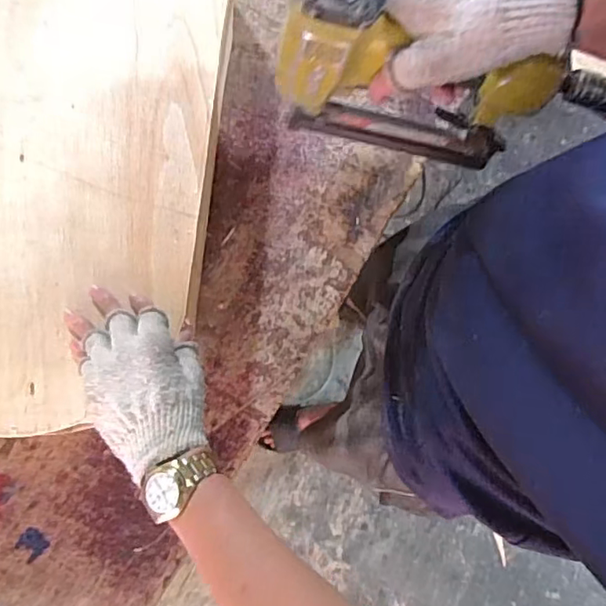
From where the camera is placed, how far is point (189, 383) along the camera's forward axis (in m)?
0.44

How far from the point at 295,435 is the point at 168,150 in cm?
88.1

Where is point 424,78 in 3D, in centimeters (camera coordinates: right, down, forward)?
(8.0, -15.2, 38.8)

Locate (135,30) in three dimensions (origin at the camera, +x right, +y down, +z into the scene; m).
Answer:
(-0.170, -0.272, 0.546)

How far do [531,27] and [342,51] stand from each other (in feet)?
0.38

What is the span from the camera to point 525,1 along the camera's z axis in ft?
1.15

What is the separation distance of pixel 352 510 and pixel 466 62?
111.7 centimetres

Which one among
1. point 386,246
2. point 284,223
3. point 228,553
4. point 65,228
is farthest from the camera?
point 386,246

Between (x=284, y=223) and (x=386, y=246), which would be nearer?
(x=284, y=223)

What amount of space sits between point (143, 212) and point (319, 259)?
21.9cm

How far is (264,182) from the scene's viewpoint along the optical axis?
659mm

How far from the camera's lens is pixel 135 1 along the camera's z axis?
21.77 inches

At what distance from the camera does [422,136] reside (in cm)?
49.9

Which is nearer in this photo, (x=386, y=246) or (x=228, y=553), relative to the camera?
(x=228, y=553)

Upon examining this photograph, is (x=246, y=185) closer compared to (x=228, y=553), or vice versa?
(x=228, y=553)

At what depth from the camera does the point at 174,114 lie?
0.53 meters

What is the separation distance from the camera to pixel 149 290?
49.5cm

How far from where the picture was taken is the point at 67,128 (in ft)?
1.69

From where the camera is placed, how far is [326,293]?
0.64 meters

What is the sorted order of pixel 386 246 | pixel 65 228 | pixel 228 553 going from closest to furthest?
pixel 228 553, pixel 65 228, pixel 386 246

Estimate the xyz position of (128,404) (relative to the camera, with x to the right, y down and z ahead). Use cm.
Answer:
(-13.4, 7.7, 41.0)

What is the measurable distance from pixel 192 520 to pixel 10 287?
265 millimetres

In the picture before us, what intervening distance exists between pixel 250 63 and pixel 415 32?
34.8cm
